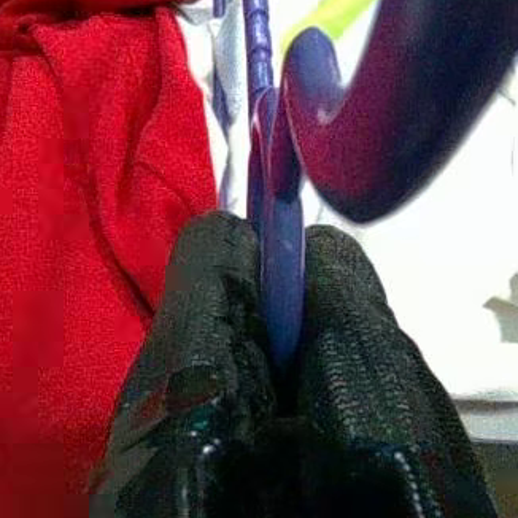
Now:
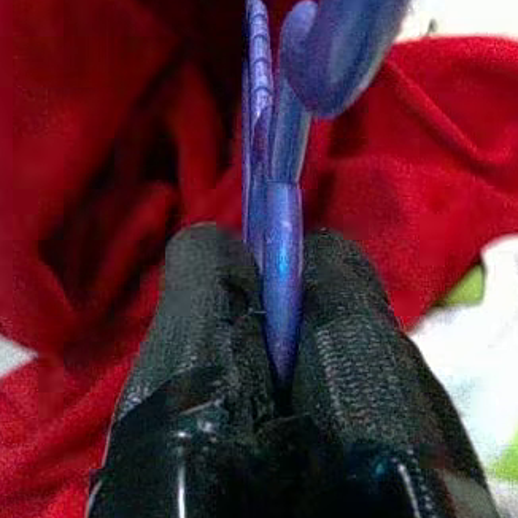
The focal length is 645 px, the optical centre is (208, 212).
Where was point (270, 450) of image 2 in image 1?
on the gripper
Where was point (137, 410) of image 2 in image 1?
on the gripper
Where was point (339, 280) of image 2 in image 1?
on the gripper
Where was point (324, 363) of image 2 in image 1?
on the gripper
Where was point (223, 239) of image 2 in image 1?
on the gripper
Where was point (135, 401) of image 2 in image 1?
on the gripper
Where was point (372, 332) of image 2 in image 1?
on the gripper
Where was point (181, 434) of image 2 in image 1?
on the gripper
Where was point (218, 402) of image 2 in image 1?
on the gripper
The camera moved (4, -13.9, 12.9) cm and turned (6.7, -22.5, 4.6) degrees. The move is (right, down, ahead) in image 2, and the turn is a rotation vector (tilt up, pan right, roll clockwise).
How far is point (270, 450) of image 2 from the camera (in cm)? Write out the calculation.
In image 1: it moves with the camera, so can't triangulate
Depth ≈ 6.1 cm
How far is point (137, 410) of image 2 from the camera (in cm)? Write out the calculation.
In image 1: it moves with the camera, so can't triangulate
Depth ≈ 6.1 cm
